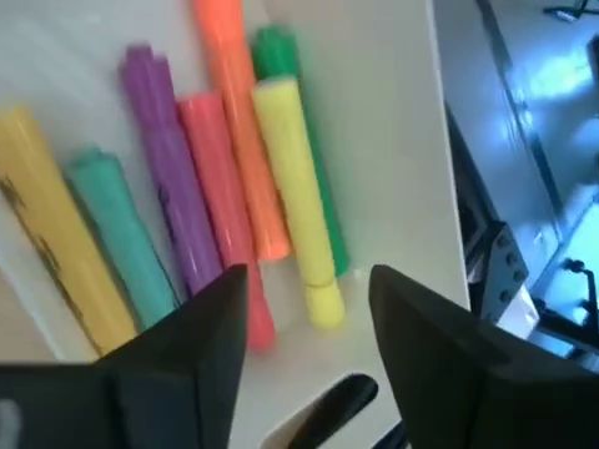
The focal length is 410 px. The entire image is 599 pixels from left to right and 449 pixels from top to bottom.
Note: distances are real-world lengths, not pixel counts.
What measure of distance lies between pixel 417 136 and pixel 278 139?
0.174 feet

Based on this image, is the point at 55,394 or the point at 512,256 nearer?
the point at 55,394

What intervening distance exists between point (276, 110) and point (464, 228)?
0.17m

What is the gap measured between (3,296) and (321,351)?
0.436 feet

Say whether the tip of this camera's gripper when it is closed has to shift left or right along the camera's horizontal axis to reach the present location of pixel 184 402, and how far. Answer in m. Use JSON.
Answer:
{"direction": "left", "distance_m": 0.019}

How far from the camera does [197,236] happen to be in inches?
6.20

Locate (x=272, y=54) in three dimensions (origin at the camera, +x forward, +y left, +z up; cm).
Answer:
(16.3, 1.1, 6.9)

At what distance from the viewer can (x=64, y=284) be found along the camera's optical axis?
0.443 ft

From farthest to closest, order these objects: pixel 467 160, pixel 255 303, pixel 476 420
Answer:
1. pixel 467 160
2. pixel 255 303
3. pixel 476 420

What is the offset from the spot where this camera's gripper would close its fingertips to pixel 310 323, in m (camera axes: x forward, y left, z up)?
(0.091, -0.002, -0.030)

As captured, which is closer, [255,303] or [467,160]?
[255,303]

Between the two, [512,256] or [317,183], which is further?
[512,256]

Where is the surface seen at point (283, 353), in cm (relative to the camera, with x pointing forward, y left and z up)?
(19.0, 0.8, -6.0)

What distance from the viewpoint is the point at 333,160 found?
0.18 meters

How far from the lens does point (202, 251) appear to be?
159 mm

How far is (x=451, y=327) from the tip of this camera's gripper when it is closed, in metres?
0.04

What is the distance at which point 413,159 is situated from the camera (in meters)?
0.15

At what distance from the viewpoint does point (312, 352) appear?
19.0 cm

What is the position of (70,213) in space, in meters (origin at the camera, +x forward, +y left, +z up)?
(0.131, 0.077, 0.004)

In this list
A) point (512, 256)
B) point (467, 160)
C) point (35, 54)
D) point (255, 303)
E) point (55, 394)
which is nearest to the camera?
point (55, 394)

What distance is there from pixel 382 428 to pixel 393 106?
12.8 centimetres

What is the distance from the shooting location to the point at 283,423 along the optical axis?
166 millimetres

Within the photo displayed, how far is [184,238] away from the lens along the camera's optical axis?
0.511 feet

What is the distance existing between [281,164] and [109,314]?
88 millimetres

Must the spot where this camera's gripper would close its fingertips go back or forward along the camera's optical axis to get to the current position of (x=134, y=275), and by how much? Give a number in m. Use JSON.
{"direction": "forward", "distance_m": 0.037}

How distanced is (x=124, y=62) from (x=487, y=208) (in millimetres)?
238

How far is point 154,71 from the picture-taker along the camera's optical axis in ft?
0.48
